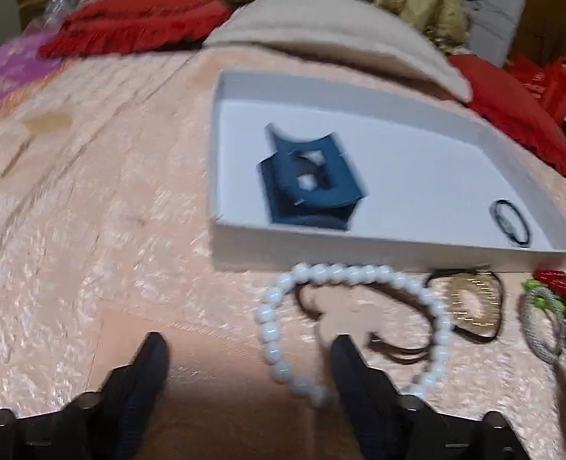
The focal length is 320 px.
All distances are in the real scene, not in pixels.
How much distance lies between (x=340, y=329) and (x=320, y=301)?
16 mm

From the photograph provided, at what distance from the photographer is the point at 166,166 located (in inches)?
7.88

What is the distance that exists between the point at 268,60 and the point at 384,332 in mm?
393

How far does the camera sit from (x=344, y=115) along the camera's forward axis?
12.20 inches

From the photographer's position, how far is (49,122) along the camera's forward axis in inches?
9.19

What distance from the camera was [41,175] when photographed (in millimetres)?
180

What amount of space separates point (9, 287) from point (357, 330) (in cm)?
17.3

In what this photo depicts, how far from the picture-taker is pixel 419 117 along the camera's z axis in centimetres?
32.6

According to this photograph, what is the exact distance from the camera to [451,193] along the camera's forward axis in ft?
0.813

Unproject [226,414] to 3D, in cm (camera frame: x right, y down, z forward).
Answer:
(-2.0, 7.0, 10.4)

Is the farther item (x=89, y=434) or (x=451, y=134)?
(x=451, y=134)

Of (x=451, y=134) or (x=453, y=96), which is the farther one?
(x=453, y=96)

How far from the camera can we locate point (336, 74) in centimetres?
41.7

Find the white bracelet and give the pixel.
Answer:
(273,319)

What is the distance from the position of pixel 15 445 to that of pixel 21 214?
0.155m

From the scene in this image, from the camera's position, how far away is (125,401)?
0.067m

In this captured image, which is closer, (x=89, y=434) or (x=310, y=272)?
(x=89, y=434)

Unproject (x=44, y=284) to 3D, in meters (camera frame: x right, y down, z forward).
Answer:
(-0.116, 0.024, 0.121)
